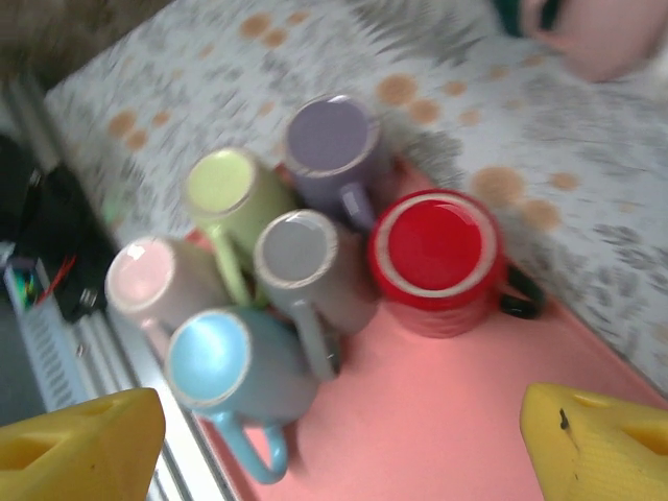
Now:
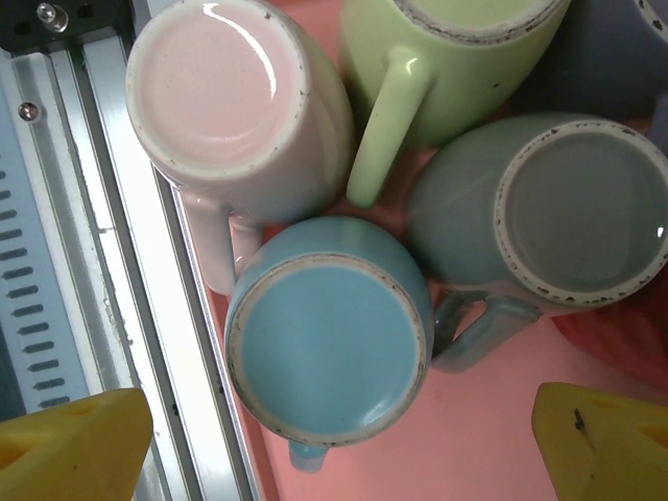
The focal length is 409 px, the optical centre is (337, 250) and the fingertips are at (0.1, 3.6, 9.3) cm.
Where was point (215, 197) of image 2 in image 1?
[152, 317]
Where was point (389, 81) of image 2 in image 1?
[214, 240]
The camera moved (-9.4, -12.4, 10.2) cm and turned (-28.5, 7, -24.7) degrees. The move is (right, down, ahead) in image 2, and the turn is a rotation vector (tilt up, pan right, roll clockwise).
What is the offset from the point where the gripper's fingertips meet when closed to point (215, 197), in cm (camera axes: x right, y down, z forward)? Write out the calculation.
Match in image 1: (152, 317)
Lens distortion: small
Without the rotation = (152, 317) rotated by (28.5, -7, 24.7) degrees = (101, -3)
Disparity in y = -3 - 197 = -200 px
Pixels from centre = -3 - 250 = -253 px
Depth = (focal length * move down - pixels from centre * move ahead) / disparity = (409 * (-12.4) - (-253) * 10.2) / (-200) = (-5071.6 - (-2580.6)) / (-200) = -2491 / (-200) = 12.5 cm
Right of the camera = (x - centre x) * depth / focal length = (215 - 337) * 12.5 / 409 = -3.7 cm
Down from the camera = (y - centre y) * depth / focal length = (197 - 250) * 12.5 / 409 = -1.6 cm
Offset = (right, down, depth) - fingertips = (-3.7, -1.6, 12.5) - (0.1, 3.6, 9.3) = (-3.8, -5.2, 3.2) cm
Between the fingers? no
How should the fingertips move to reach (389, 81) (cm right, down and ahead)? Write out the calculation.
Match in image 1: (214, 240)
Lens distortion: small
Without the rotation = (214, 240) rotated by (28.5, -7, 24.7) degrees = (198, -66)
Disparity in x = 198 - 389 = -191 px
Pixels from centre = 198 - 337 = -139 px
Depth = (focal length * move right - pixels from centre * move ahead) / disparity = (409 * (-9.4) - (-139) * 10.2) / (-191) = (-3844.6 - (-1417.8)) / (-191) = -2426.8 / (-191) = 12.7 cm
Right of the camera = (x - centre x) * depth / focal length = (389 - 337) * 12.7 / 409 = 1.6 cm
Down from the camera = (y - centre y) * depth / focal length = (81 - 250) * 12.7 / 409 = -5.2 cm
Offset = (right, down, depth) - fingertips = (1.6, -5.2, 12.7) - (0.1, 3.6, 9.3) = (1.5, -8.8, 3.4) cm
Between the fingers? no
